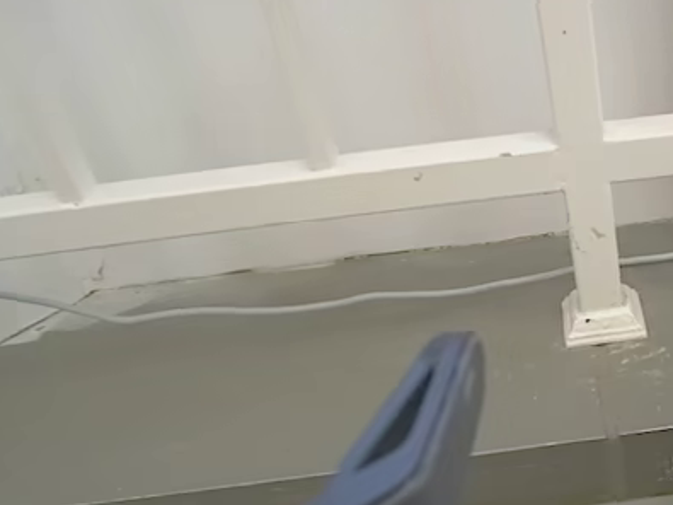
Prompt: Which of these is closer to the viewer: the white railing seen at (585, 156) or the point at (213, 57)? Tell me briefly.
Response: The white railing seen at (585, 156) is closest.

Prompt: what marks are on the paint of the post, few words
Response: small chips and dark specks

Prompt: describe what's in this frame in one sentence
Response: A blue gripper finger points over a grey painted surface with a pale cable running along it, behind a white railing post and bar.

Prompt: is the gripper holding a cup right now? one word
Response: No

